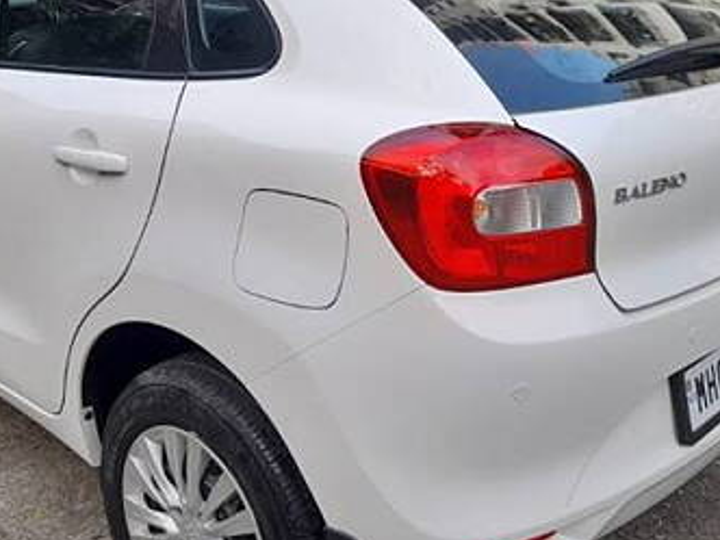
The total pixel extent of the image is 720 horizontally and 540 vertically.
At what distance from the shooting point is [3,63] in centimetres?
259

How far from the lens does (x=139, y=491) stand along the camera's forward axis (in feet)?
7.85

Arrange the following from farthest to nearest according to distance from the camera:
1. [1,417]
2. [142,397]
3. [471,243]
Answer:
[1,417]
[142,397]
[471,243]

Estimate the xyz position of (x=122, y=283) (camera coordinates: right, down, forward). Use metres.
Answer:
(-0.51, 0.03, 2.25)

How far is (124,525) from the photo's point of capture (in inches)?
96.7

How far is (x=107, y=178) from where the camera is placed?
2257 mm

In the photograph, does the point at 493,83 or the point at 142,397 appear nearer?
the point at 493,83

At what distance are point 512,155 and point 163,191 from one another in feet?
2.37

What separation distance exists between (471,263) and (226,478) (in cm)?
72

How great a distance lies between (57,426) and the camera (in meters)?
2.61

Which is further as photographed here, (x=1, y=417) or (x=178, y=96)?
(x=1, y=417)

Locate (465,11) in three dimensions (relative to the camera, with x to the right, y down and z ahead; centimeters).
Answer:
(20, -50, 204)

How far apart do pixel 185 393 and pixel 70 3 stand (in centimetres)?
102

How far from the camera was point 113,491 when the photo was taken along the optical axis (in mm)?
2449

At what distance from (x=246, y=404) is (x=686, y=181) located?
0.95 m

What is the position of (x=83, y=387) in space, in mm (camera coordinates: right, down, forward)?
(-649, 274, 2496)

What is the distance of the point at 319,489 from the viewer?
199 cm

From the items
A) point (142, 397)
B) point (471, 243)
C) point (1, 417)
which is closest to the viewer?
point (471, 243)

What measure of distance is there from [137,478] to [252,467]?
433 mm

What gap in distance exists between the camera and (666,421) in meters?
2.14

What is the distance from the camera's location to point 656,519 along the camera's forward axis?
2.97m

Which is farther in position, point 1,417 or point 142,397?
point 1,417

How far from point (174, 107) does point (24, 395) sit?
0.96 meters
